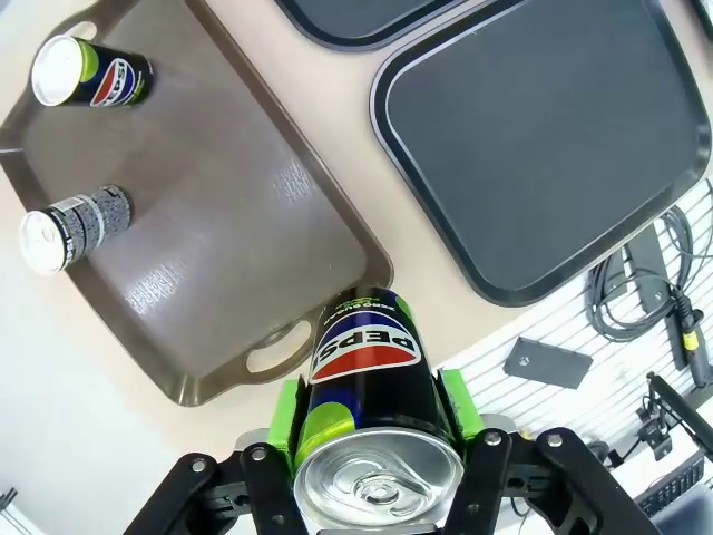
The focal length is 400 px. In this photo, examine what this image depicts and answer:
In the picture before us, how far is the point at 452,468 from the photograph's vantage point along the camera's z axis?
0.329ft

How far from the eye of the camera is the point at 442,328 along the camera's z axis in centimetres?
39.3

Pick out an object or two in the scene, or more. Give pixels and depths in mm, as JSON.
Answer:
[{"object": "dark Pepsi can", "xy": [367, 367], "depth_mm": 126}]

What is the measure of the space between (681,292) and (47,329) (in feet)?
3.063

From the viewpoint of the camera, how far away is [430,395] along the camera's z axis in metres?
0.117

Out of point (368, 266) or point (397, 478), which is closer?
point (397, 478)

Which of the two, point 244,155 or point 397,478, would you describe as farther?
point 244,155

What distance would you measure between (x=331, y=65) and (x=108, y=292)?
32.1 centimetres

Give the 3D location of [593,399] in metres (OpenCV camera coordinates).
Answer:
(0.426, 0.228, 0.617)

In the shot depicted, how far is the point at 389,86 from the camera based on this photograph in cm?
31.4

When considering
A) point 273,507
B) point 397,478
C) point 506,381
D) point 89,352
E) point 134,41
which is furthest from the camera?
point 506,381

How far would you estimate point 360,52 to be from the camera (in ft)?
1.007

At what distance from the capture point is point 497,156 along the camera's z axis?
1.096ft

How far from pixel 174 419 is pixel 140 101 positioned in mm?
362

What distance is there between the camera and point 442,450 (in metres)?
0.099

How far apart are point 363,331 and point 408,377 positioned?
0.031m

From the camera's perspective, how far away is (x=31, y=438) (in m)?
0.481

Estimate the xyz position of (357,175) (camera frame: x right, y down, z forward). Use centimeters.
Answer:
(0.0, -8.4, 34.4)
